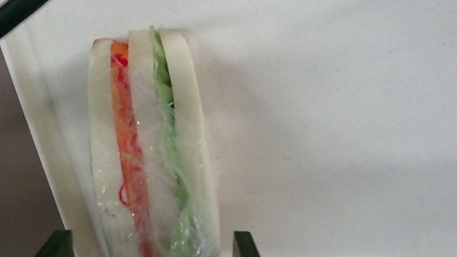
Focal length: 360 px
Input: How far is the triangular white-bread sandwich from the end effector fingertips (centimeters)? Answer in a sentence.
Output: The gap from the gripper tips to the triangular white-bread sandwich is around 2.8 centimetres.
Input: On which side, left or right, of the fingers is the tray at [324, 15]? Answer in a sentence.
Output: In the photo, the tray is found to the right of the gripper.
Input: tcp to the tray along the approach axis, how far
Report lengths in centimeters. Answer in a sentence.
Output: The forward distance from the fingertips along the approach axis to the tray is 1.9 centimetres.
Input: To aim the TCP right at the tray, is that up or down in the image? Answer in a sentence.
Output: For the fingers to point right at the tray, the wrist-cam view says move up.
